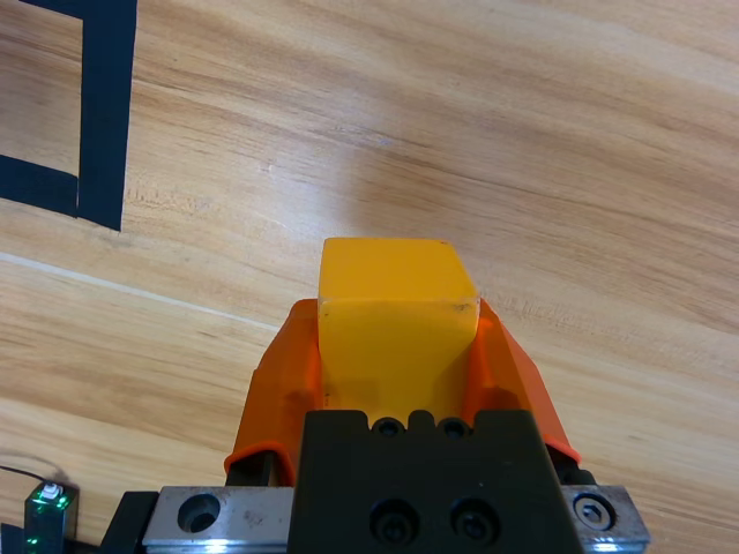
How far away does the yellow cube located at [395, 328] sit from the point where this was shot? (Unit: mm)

115mm.

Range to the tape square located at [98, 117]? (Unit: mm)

186mm.

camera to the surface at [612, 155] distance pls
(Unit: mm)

185mm.

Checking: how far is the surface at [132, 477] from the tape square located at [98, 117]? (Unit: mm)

208mm.

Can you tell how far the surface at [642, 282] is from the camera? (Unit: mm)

207mm.

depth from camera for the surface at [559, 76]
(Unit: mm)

173mm.

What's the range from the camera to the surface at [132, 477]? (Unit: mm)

272mm.

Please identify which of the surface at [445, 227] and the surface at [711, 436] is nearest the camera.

The surface at [445, 227].

